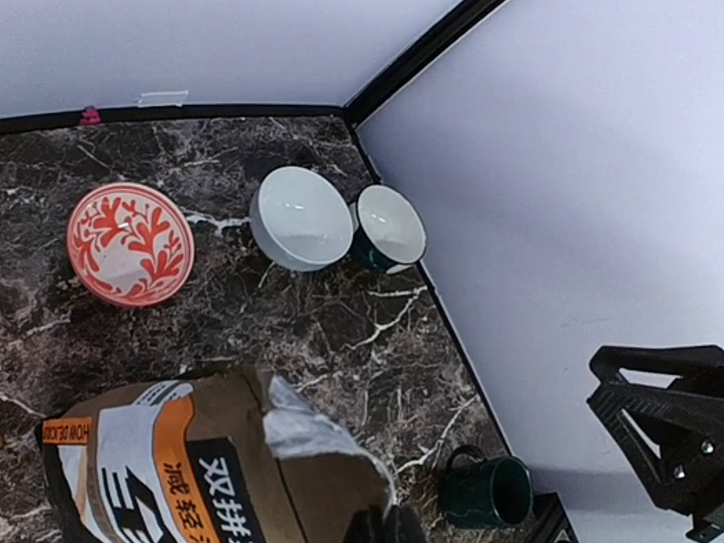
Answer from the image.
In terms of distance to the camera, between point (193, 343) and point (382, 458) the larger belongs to point (382, 458).
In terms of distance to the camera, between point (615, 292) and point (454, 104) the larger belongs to point (454, 104).
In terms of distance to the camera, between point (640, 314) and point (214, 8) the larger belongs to point (640, 314).
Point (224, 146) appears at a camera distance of 0.54 m.
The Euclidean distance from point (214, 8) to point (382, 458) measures 0.52 m.
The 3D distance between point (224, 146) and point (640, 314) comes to 0.58 m.
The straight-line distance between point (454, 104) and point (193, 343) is 0.50 m.
